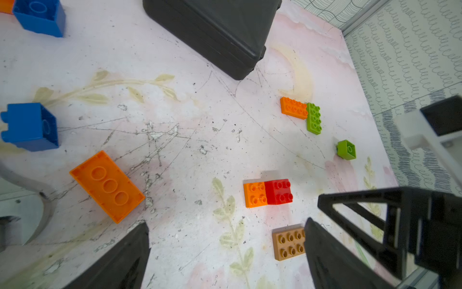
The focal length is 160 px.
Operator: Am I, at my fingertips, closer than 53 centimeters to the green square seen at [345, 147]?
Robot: Yes.
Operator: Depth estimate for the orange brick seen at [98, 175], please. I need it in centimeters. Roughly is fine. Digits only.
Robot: 16
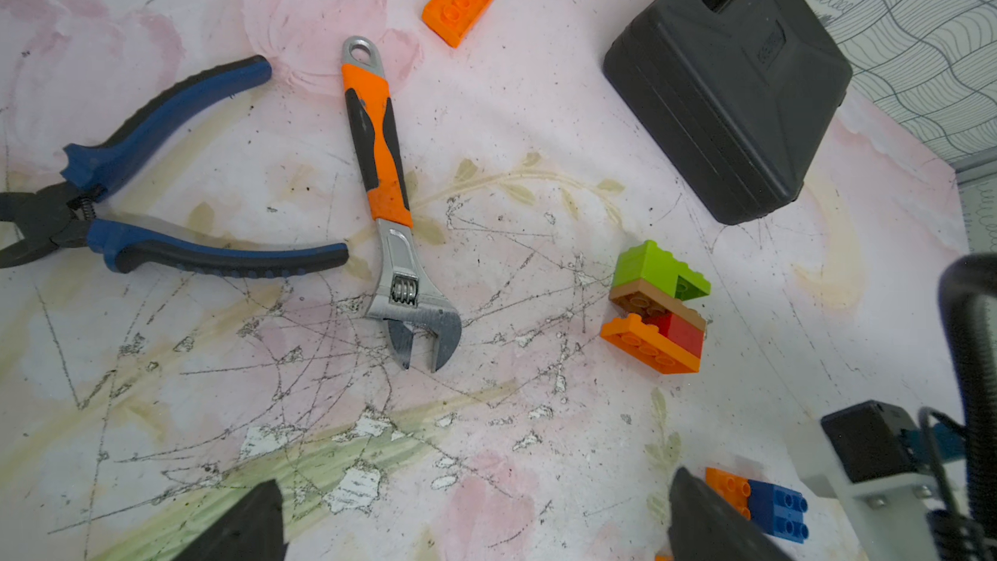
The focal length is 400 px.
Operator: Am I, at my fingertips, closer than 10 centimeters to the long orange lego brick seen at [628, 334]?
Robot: No.
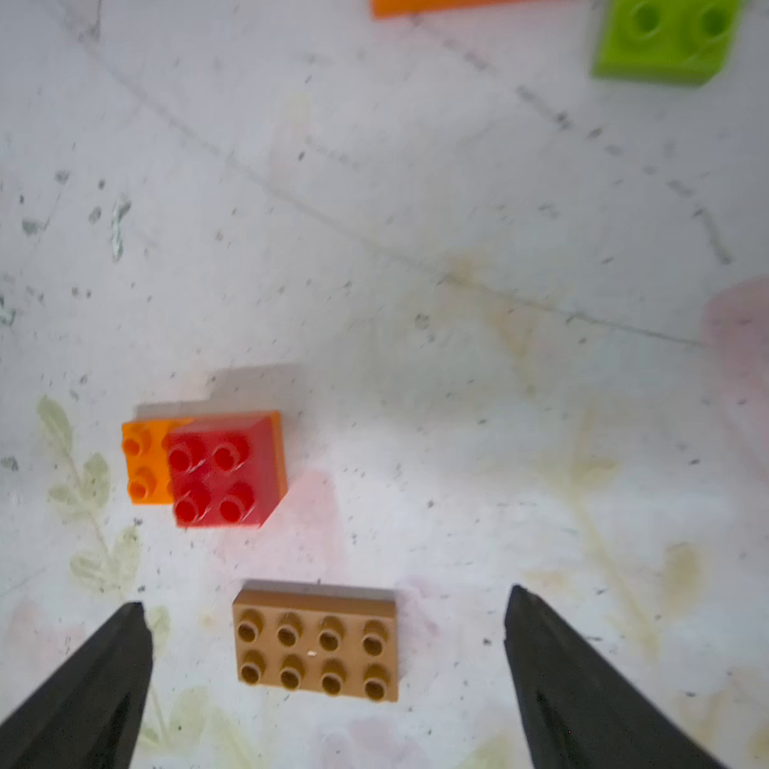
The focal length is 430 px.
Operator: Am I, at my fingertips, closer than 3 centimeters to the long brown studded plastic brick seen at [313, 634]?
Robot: No.
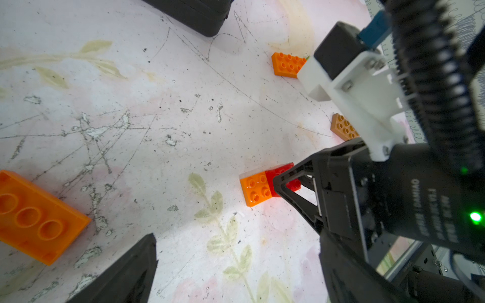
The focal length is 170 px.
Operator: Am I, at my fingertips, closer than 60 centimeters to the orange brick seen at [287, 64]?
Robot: Yes.
